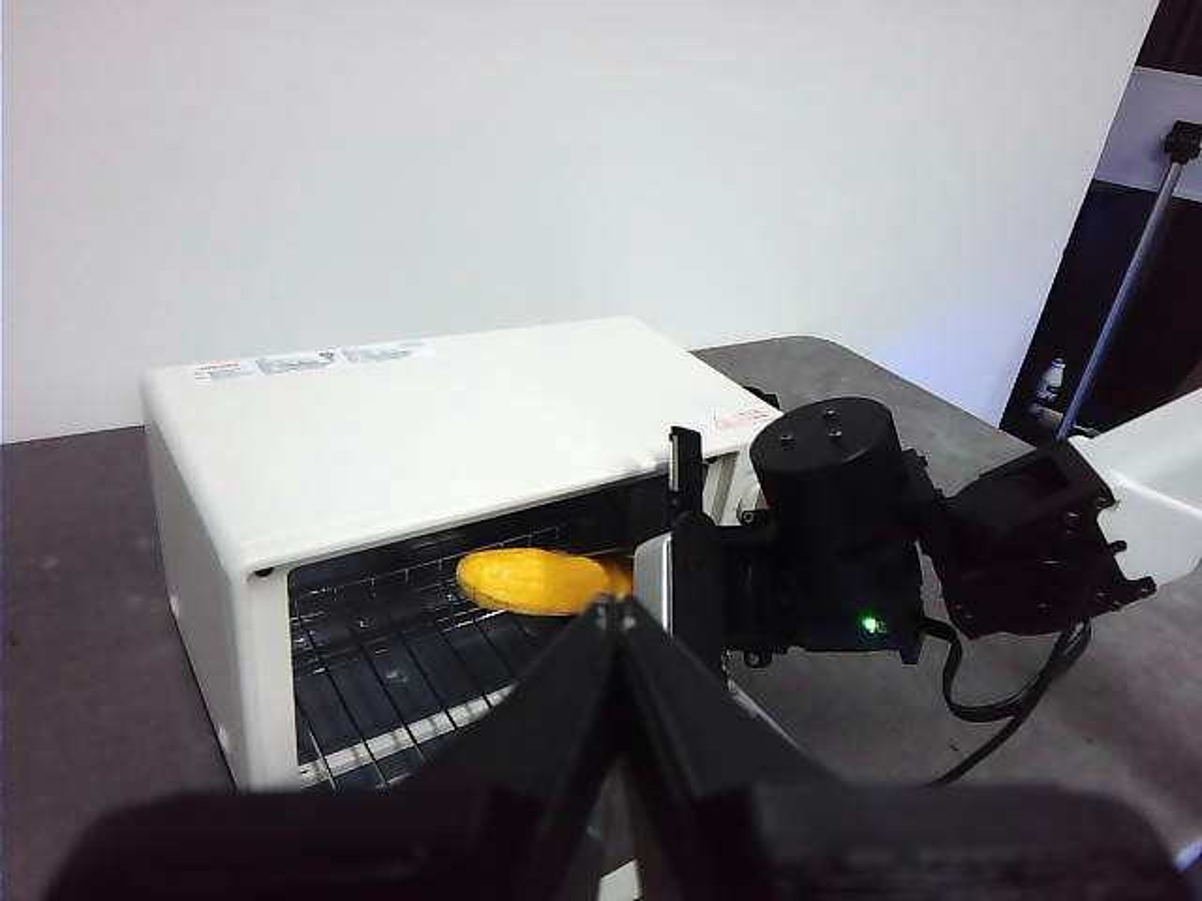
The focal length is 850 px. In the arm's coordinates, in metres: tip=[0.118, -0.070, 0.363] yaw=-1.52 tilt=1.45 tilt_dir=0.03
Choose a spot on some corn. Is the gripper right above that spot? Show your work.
Corn: at (536, 580)
Going straight down, the gripper lands: below the image
Offset right in the image ≈ -0.017 m
Offset up in the image ≈ 0.278 m
Image right, in the arm's axes = (cos(yaw), sin(yaw)) = (cos(-1.52), sin(-1.52)) = (0.051, -0.999)
Image up, in the arm's axes = (-sin(yaw), cos(yaw)) = (0.999, 0.051)
Move = offset right · image right + offset up · image up = -0.017 · (0.051, -0.999) + 0.278 · (0.999, 0.051) = (0.277, 0.031) m
New position = tip + move = (0.118, -0.070) + (0.277, 0.031) = (0.395, -0.039) m
Distance to move = √(0.277² + 0.031²) = 0.279 m
Lined up (within 0.02 m)? 0.279 ≥ 0.02, so no
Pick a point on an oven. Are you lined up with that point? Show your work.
Oven: at (453, 423)
Going straight down, the gripper lands: below the image
Offset right in the image ≈ -0.075 m
Offset up in the image ≈ 0.345 m
Image right, in the arm's axes = (cos(yaw), sin(yaw)) = (cos(-1.52), sin(-1.52)) = (0.051, -0.999)
Image up, in the arm's axes = (-sin(yaw), cos(yaw)) = (0.999, 0.051)
Move = offset right · image right + offset up · image up = -0.075 · (0.051, -0.999) + 0.345 · (0.999, 0.051) = (0.341, 0.093) m
New position = tip + move = (0.118, -0.070) + (0.341, 0.093) = (0.459, 0.023) m
Distance to move = √(0.341² + 0.093²) = 0.353 m
Lined up (within 0.02 m)? 0.353 ≥ 0.02, so no
